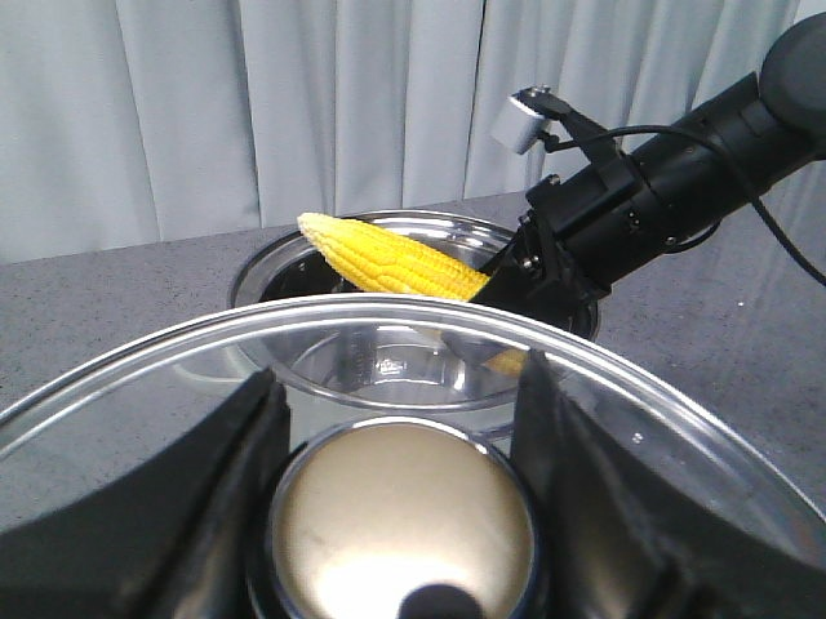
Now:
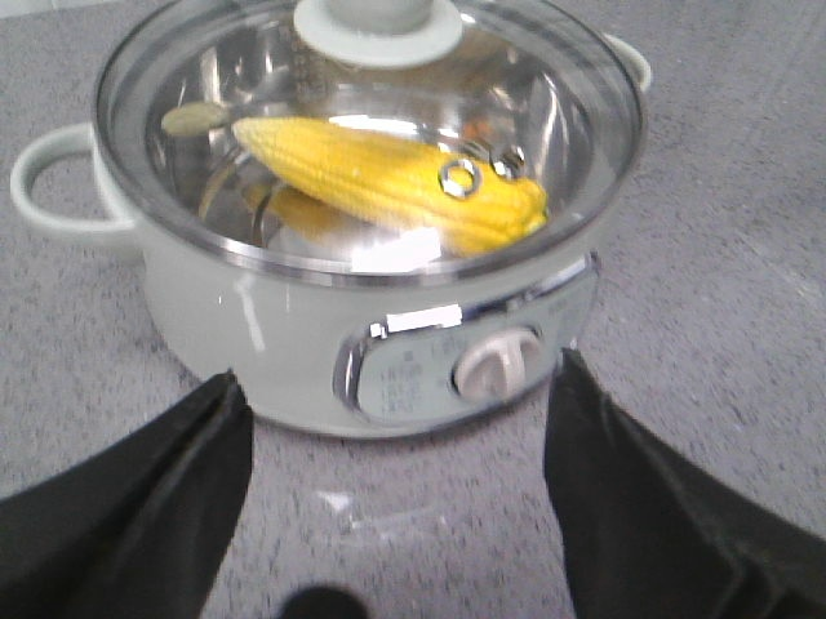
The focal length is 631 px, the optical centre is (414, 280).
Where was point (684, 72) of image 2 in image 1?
[658, 284]
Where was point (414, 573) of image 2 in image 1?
out of view
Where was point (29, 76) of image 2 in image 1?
[139, 291]
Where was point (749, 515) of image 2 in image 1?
on the gripper
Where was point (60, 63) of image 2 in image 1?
[163, 282]
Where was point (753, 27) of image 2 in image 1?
[712, 250]
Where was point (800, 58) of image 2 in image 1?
[754, 273]
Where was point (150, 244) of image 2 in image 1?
hidden
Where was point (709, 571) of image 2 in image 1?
on the gripper
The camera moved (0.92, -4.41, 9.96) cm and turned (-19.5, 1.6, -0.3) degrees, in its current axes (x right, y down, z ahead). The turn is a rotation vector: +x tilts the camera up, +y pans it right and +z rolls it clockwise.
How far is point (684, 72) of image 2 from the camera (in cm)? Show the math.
Match in image 1: (658, 284)
Lens distortion: small
With the camera's turn undone = (658, 284) rotated by (19.5, -1.6, 0.3) degrees = (652, 64)
Disparity in x = 652 − 684 = -32 px
Pixels from centre = 652 − 414 = 238 px
Depth = (focal length × move right − pixels from centre × move ahead) / disparity = (631 × 0.92 − 238 × 9.96) / (-32) = (580.52 − 2370.48) / (-32) = -1789.96 / (-32) = 55.9 cm
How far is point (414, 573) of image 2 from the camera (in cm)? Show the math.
Match in image 1: out of view, so can't triangulate
Estimated depth ≈ 28.1 cm
